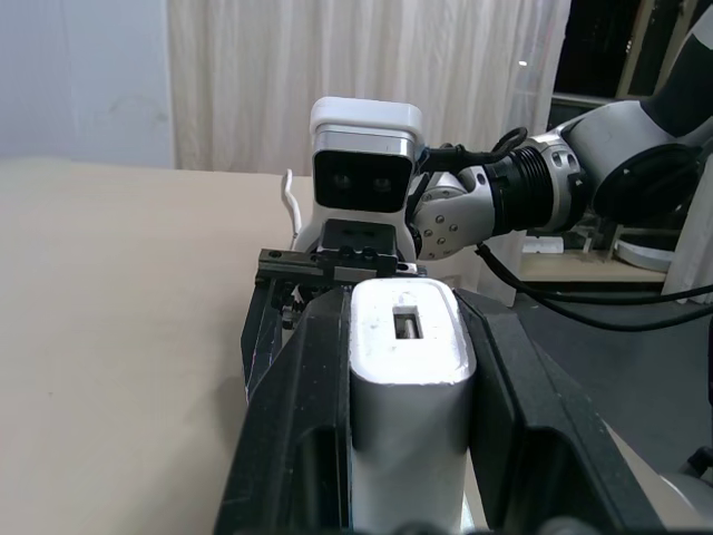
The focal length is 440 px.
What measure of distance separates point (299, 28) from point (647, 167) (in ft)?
4.001

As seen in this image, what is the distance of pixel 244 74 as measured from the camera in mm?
1272

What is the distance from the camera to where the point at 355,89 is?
4.291 ft

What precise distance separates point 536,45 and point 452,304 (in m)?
1.539

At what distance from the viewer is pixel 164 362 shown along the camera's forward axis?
214 mm

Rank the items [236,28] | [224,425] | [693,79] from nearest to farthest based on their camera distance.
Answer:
[224,425]
[693,79]
[236,28]

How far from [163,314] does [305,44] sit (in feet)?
3.985

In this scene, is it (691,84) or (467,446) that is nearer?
(467,446)

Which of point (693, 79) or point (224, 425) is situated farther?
point (693, 79)

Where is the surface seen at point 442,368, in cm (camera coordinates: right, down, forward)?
(1.4, 1.6, 7.3)

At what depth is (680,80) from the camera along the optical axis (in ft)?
0.782

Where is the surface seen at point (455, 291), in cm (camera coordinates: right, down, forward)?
(2.1, 0.5, 9.6)

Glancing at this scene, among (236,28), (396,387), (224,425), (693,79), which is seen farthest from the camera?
(236,28)

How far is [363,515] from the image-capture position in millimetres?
84

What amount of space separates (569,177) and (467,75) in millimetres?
1191

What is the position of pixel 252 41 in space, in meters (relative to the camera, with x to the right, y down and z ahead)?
(-0.298, -0.653, 1.243)

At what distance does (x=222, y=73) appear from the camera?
1.263 m

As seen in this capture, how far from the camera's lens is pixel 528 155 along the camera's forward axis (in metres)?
0.279

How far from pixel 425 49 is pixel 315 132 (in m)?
1.254

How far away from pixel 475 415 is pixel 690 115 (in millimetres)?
256

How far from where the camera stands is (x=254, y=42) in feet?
4.081

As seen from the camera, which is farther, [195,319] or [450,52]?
[450,52]

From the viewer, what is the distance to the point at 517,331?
0.076 m
